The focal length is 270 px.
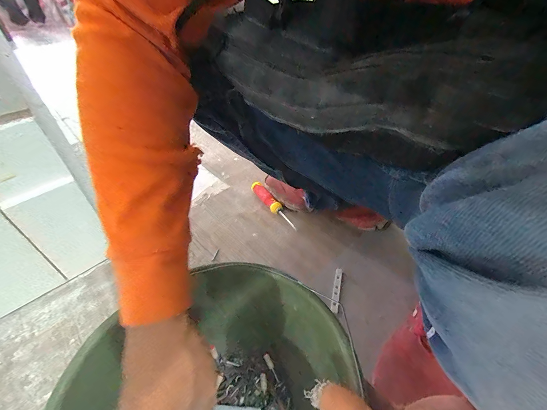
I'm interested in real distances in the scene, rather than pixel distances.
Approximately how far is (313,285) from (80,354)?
0.334 meters

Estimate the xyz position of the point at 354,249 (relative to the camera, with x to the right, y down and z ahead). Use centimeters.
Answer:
(15.7, 8.6, 52.7)

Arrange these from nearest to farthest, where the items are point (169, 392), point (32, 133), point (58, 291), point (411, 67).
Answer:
point (411, 67) < point (169, 392) < point (32, 133) < point (58, 291)

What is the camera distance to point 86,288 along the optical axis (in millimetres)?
483

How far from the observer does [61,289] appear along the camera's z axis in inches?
19.07

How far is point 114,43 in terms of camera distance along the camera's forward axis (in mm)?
194

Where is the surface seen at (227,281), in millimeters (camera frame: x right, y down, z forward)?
(-53, 89, 318)

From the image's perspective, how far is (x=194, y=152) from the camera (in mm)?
241

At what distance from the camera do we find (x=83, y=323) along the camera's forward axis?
17.31 inches

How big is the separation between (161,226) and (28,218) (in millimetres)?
350

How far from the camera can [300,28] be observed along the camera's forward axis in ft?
0.623

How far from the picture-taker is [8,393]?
0.368 m

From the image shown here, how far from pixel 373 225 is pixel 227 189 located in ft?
1.157

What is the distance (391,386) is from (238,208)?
43.1 centimetres

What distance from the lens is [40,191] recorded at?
399 mm

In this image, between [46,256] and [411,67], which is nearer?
[411,67]

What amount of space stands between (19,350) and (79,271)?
13.7cm

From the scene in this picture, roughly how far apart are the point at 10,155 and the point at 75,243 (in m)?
0.181

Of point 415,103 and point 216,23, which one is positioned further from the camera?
point 216,23

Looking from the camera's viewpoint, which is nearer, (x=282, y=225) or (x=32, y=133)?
(x=32, y=133)

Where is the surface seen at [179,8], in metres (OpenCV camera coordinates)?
(-0.066, -0.138, 0.191)

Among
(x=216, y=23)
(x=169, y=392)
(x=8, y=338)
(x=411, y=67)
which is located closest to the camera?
(x=411, y=67)

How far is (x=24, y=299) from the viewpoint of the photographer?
1.511 ft
